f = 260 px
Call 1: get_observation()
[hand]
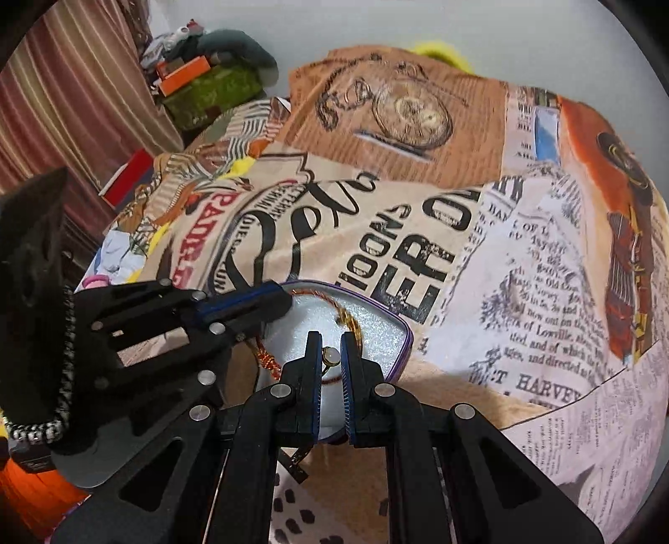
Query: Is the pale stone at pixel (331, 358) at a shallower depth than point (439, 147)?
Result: Yes
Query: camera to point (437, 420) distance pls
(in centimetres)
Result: Approximately 6.7cm
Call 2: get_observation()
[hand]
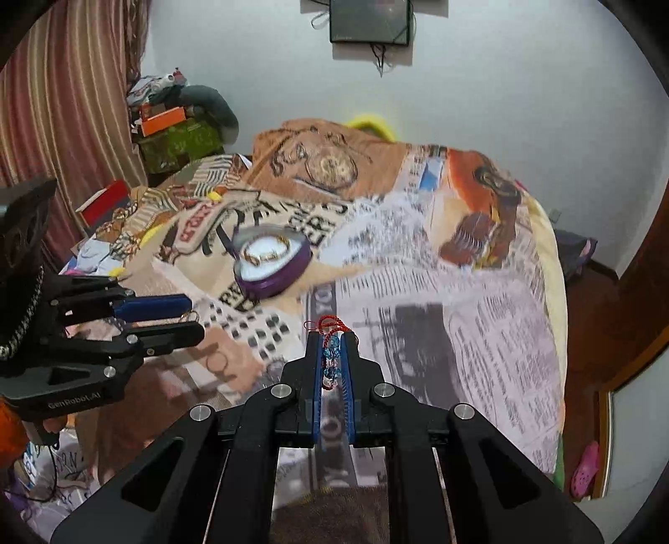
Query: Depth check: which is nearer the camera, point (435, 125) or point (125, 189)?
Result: Point (125, 189)
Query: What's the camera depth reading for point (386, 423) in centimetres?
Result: Approximately 6.8cm
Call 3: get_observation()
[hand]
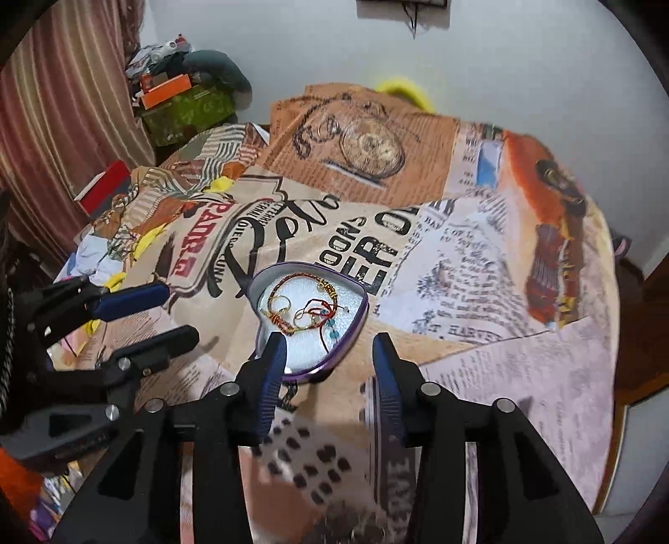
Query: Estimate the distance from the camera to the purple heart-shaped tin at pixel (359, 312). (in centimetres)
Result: Approximately 20.0cm
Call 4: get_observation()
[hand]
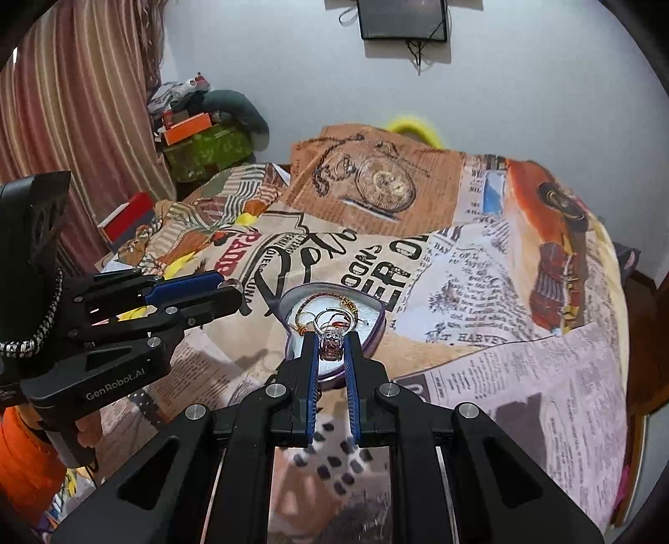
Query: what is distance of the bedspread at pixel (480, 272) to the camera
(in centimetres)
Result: Approximately 27.0cm
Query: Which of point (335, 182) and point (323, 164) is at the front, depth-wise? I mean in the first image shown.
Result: Point (335, 182)
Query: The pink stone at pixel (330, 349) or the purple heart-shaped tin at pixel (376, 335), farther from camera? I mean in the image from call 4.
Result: The purple heart-shaped tin
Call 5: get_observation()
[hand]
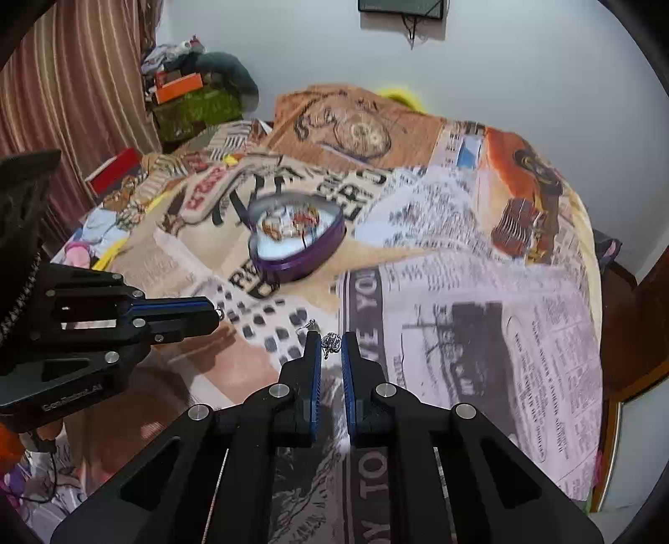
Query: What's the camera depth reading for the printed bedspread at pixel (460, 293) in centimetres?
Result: Approximately 18.9cm
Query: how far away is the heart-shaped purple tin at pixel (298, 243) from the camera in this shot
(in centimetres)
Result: Approximately 23.8cm
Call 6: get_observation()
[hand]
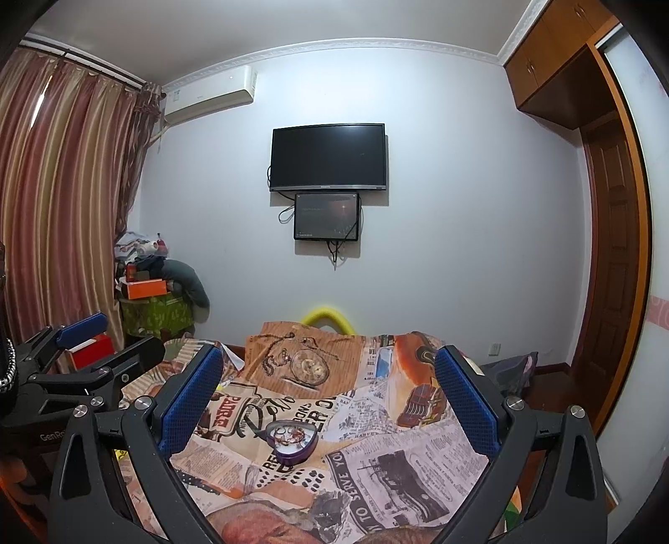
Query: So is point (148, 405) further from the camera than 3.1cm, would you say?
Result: Yes
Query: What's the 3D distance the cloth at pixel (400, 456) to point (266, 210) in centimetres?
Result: Approximately 159.1cm
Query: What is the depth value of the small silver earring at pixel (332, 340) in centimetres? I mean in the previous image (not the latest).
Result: Approximately 15.4cm
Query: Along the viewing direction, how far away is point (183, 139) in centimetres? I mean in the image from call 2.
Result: Approximately 124.8cm
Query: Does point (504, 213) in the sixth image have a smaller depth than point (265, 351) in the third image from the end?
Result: No
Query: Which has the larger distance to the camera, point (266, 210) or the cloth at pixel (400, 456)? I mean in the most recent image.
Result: Point (266, 210)
